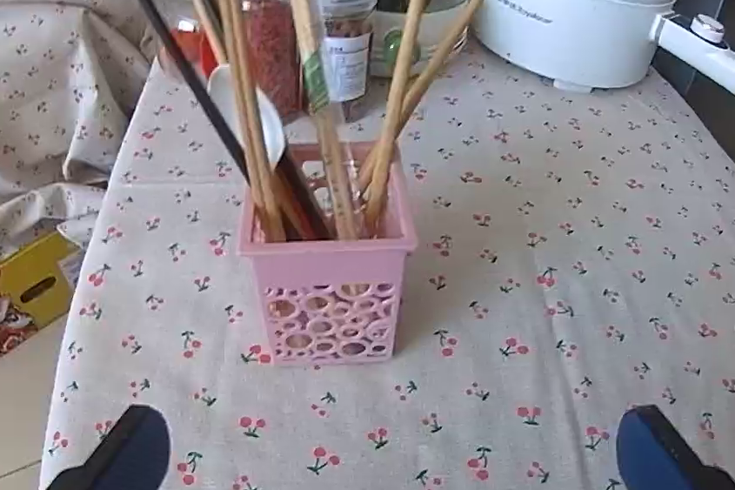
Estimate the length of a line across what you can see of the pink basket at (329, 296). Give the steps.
True span ≈ 7.0 cm
Edge pixels: (257, 288), (406, 257)
Span in the image = √((406 - 257)² + (288 - 257)²) = 152 px
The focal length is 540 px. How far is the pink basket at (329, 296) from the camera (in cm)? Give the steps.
Distance from the camera = focal length · true span / span in the image = 540 · 7.0 / 152 = 24.9 cm
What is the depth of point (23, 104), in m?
0.473
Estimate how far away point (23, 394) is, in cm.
56.2
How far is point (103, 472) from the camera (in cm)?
7.8
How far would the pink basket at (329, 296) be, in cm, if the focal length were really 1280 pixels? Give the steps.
Distance from the camera = focal length · true span / span in the image = 1280 · 7.0 / 152 = 58.9 cm
